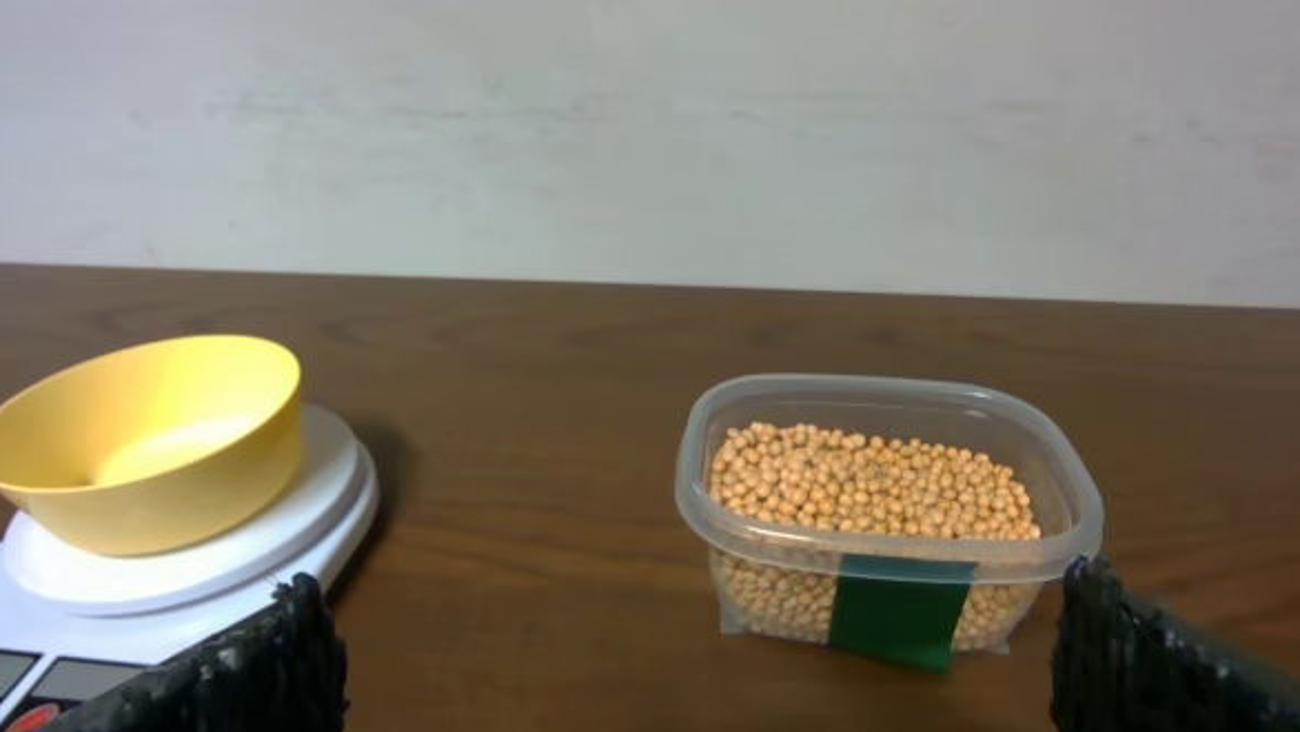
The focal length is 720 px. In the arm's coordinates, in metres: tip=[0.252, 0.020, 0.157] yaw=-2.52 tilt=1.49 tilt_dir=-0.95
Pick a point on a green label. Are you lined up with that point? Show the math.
Green label: pixel (906, 615)
Going straight down, the gripper lands: below the picture
Error right in the picture ≈ 0.080 m
Error up in the picture ≈ 0.131 m
Picture right, in the arm's axes = (cos(yaw), sin(yaw)) = (cos(-2.52), sin(-2.52)) = (-0.813, -0.582)
Picture up, in the arm's axes = (-sin(yaw), cos(yaw)) = (0.582, -0.813)
Move = error right × picture right + error up × picture up = 0.080 × (-0.813, -0.582) + 0.131 × (0.582, -0.813) = (0.011, -0.153) m
Goal = tip + move = (0.252, 0.020) + (0.011, -0.153) = (0.263, -0.133) m
Distance to move = √(0.011² + (-0.153)²) = 0.153 m
Lined up (within 0.02 m)? 0.153 ≥ 0.02, so no
